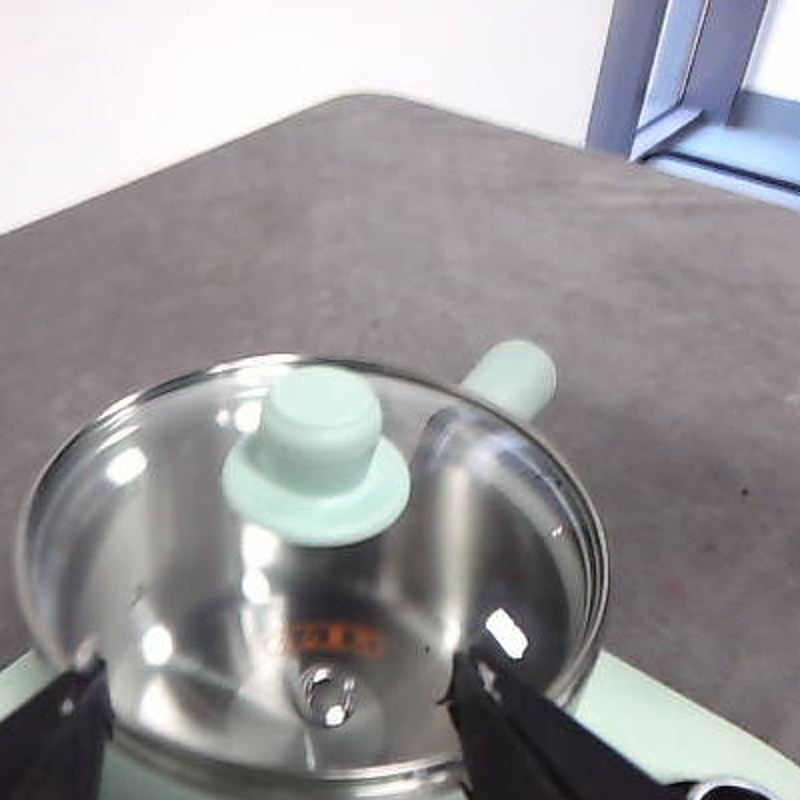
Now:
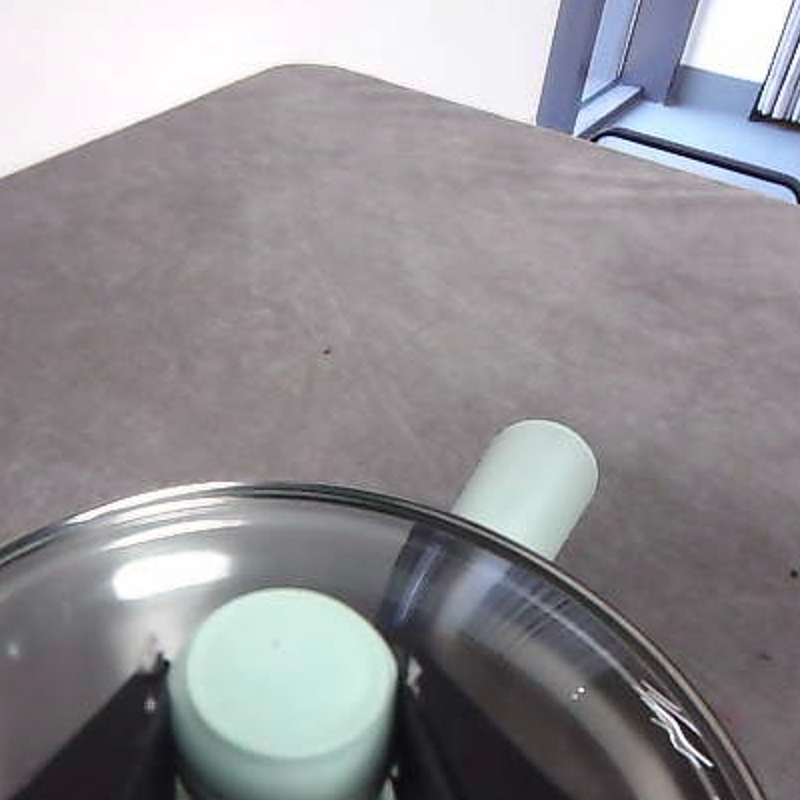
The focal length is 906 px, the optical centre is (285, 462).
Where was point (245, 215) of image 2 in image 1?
[310, 218]
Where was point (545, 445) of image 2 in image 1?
[519, 356]
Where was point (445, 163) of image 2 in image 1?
[483, 175]
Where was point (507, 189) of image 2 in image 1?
[536, 196]
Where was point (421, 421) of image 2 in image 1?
[449, 377]
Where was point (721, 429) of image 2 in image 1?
[699, 386]
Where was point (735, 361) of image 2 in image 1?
[719, 334]
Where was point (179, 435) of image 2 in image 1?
hidden
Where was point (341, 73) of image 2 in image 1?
[396, 100]
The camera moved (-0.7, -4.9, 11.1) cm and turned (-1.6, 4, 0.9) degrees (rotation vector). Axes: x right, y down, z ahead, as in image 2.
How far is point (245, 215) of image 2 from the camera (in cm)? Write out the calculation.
Same point in image 1: (310, 218)
Lens distortion: small
With the camera's turn undone = (310, 218) rotated by (1.6, -4, -0.9) degrees = (243, 191)
Shift in y = 191 − 215 = -24 px
Pixels from centre = 191 − 462 = -271 px
Depth = (focal length × move down − pixels from centre × move ahead) ÷ shift = (906 × (-4.9) − (-271) × 11.1) ÷ (-24) = (-4439.4 − (-3008.1)) ÷ (-24) = -1431.3 ÷ (-24) = 59.6 cm
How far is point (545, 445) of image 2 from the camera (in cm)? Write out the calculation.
Same point in image 1: (519, 356)
Lens distortion: small
With the camera's turn undone = (519, 356) rotated by (1.6, -4, -0.9) degrees = (451, 329)
Shift in y = 329 − 445 = -116 px
Pixels from centre = 329 − 462 = -133 px
Depth = (focal length × move down − pixels from centre × move ahead) ÷ shift = (906 × (-4.9) − (-133) × 11.1) ÷ (-116) = (-4439.4 − (-1476.3)) ÷ (-116) = -2963.1 ÷ (-116) = 25.5 cm
